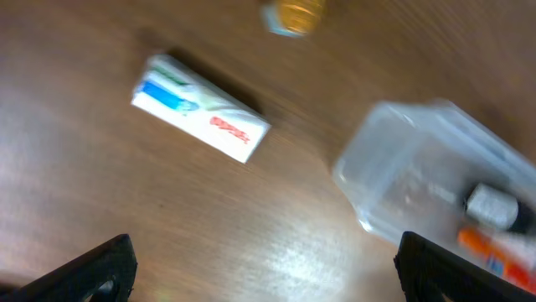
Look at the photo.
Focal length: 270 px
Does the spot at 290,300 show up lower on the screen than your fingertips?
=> Yes.
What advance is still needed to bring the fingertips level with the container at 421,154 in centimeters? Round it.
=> 25 cm.
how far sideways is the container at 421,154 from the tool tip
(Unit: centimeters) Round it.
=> Right: 20 cm.
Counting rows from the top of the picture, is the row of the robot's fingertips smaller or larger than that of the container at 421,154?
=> Larger.
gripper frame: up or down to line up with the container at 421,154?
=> Down.
